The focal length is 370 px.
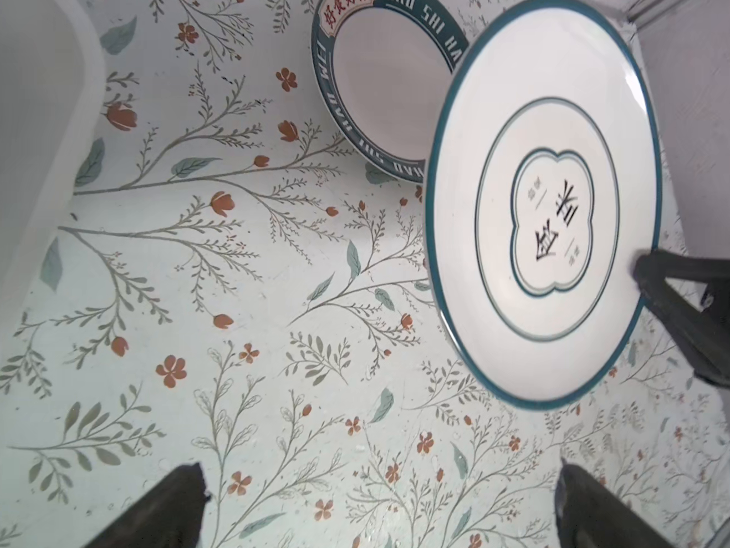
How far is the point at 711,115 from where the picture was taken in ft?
1.84

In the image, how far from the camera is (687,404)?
1.641ft

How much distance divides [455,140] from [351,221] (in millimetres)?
163

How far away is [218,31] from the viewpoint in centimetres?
27.1

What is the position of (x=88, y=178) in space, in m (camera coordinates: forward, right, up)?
(0.224, -0.162, 0.052)

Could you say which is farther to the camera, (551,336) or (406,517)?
(406,517)

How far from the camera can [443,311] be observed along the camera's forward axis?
145 mm

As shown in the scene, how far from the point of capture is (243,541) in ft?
0.77

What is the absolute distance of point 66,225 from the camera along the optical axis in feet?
0.71

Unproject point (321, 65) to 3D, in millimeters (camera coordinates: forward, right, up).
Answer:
(289, -33, 151)

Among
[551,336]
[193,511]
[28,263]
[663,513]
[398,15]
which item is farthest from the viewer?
[663,513]

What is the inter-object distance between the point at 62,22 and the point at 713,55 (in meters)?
0.80

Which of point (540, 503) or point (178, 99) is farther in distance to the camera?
point (540, 503)

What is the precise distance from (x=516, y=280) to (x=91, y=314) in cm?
23.2

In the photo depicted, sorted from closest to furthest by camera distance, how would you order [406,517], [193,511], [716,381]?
[193,511], [716,381], [406,517]

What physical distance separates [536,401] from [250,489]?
183mm

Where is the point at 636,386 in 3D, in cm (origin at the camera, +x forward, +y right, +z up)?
(45.0, 33.9, -13.2)

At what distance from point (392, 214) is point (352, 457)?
0.600 feet

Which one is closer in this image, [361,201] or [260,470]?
[260,470]

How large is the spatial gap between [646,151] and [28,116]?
0.34 metres

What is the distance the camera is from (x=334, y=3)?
30.2 centimetres

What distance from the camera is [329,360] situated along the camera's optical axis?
0.28 meters

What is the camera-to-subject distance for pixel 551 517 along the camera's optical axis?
35.7cm
